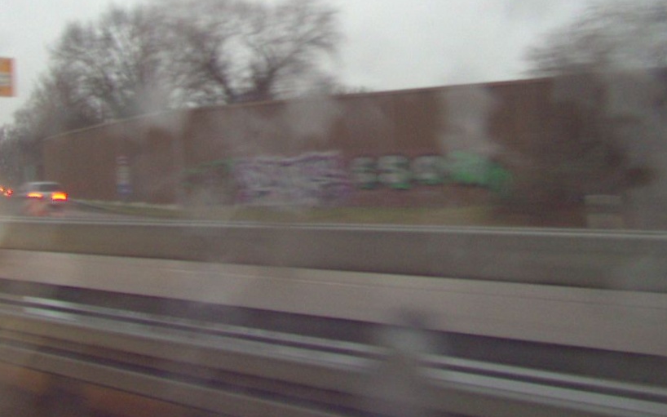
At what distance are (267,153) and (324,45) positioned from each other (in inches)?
463

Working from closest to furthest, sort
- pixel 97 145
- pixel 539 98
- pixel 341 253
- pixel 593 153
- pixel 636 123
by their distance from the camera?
pixel 341 253 → pixel 636 123 → pixel 539 98 → pixel 593 153 → pixel 97 145

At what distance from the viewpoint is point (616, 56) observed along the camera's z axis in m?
25.4

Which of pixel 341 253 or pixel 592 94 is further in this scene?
pixel 592 94

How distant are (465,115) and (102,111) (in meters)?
37.1

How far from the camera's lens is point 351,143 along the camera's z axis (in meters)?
35.2

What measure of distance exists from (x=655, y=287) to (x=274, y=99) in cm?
3727

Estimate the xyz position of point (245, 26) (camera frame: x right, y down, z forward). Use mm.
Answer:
(-5108, -10047, 45735)

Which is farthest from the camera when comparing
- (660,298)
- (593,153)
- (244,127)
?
(244,127)

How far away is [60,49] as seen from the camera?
5969 cm

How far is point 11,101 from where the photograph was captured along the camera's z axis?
3824cm

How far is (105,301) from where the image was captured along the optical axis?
32.2 ft

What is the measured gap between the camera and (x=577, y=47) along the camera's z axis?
24.6 meters

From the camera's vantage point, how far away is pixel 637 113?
950 inches

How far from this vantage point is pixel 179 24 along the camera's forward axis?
4329 cm

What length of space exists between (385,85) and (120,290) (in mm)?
24584

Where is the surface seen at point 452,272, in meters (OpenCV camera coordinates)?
(0.43, 0.23, 3.04)

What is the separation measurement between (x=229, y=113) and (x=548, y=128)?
15.4 meters

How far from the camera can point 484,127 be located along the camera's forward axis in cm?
3200

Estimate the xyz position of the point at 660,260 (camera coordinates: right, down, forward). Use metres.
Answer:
(1.03, 0.16, 2.68)

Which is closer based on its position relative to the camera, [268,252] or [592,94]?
[268,252]

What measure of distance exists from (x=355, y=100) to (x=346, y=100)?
0.46 m
